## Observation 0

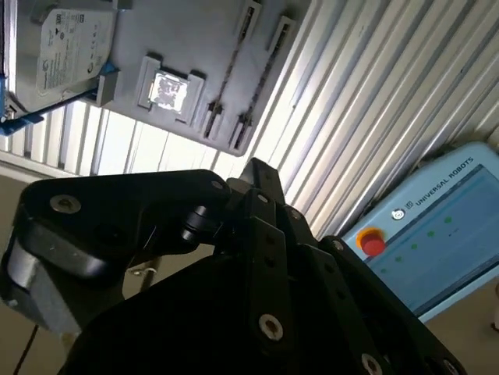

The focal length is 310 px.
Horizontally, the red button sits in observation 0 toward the right.
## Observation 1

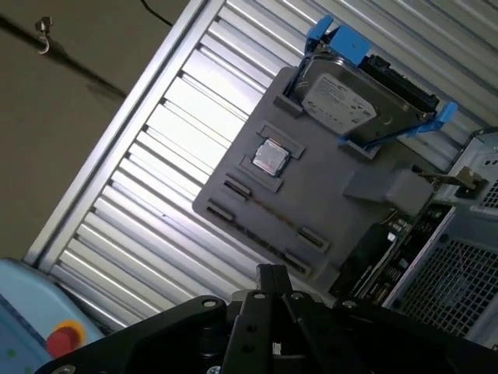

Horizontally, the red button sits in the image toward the left.
